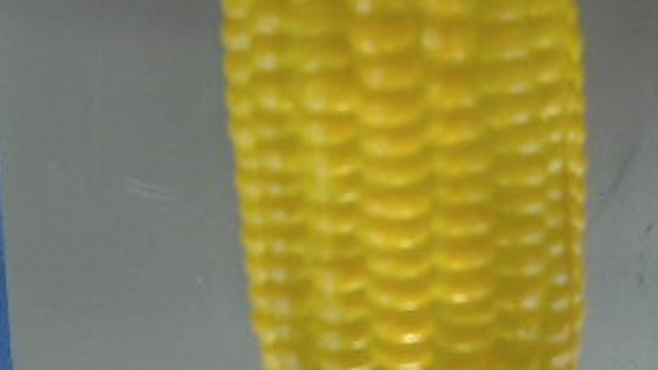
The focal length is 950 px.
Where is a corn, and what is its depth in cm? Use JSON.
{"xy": [404, 64], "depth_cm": 12.2}
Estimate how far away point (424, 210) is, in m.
0.126
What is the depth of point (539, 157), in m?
0.129
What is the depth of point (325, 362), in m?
0.132
